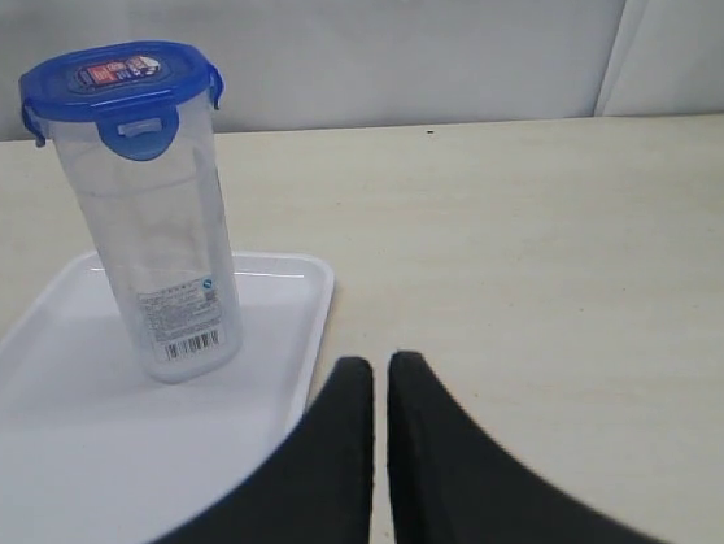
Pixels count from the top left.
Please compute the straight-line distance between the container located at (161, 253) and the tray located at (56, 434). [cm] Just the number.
12.1
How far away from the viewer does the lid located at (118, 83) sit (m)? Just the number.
0.286
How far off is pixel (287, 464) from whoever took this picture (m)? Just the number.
0.078
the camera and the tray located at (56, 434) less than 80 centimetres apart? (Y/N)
Y
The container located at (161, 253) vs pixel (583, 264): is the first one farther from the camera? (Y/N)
N
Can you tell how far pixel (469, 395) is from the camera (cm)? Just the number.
37.5
